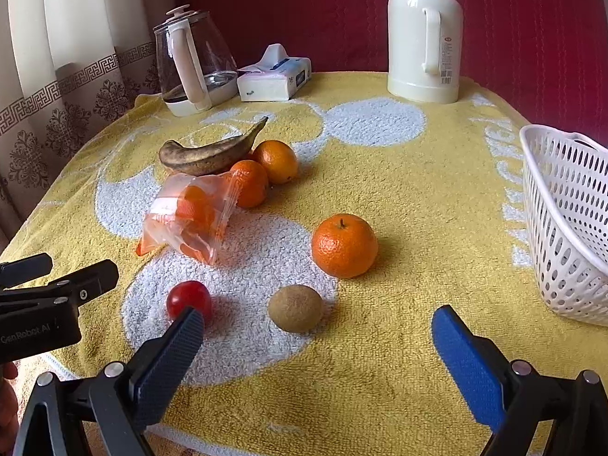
Query: If someone pokes the right side of the red tomato at (193, 294) from the camera's perspective, does it slide closer or farther with respect to the orange at (342, 244)? Return JSON.
Result: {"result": "farther"}
Query: With x increasing to the right across the image, is the x-coordinate of the red tomato at (193, 294) less than that of the orange at (342, 244)? Return JSON.
Result: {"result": "yes"}
